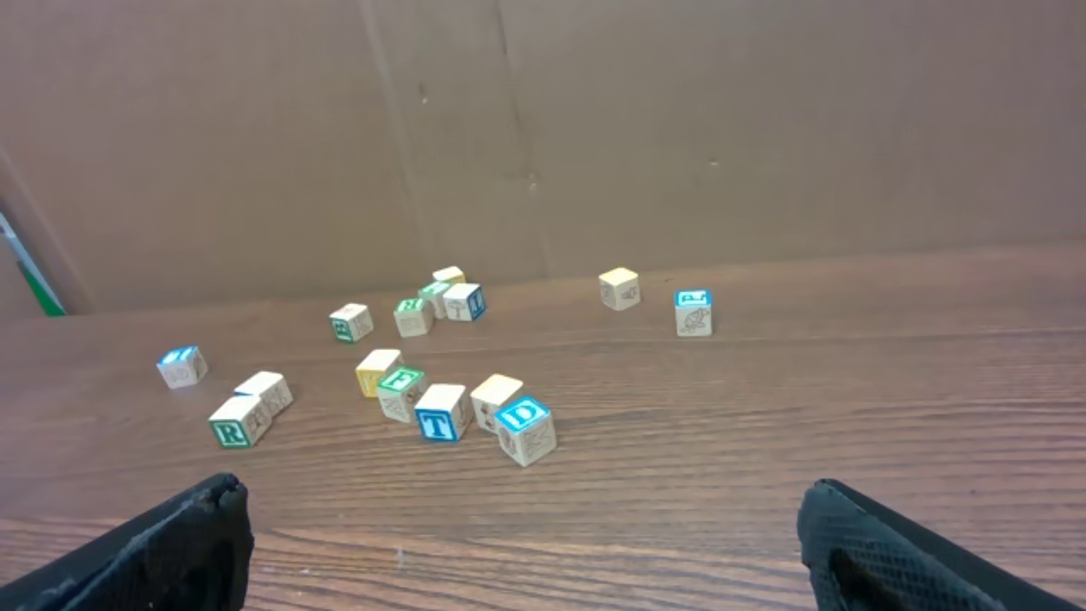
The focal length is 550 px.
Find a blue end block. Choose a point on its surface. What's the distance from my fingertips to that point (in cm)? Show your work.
Where the fingertips would meet: pixel (536, 504), depth: about 9.5 cm
Blue end block: pixel (528, 430), depth: about 36.4 cm
Ahead = object depth - fingertip depth = 36.4 - 9.5 = 26.9 cm
Right of the fingertips: about -0.6 cm
Down from the fingertips: about 5.0 cm
Straight-line distance = sqrt(ahead^2 + right^2 + down^2) = sqrt(26.9^2 + (-0.6)^2 + 5.0^2) = 27.4 cm
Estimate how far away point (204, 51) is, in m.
0.638
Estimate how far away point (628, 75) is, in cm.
54.0
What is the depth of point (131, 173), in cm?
76.1
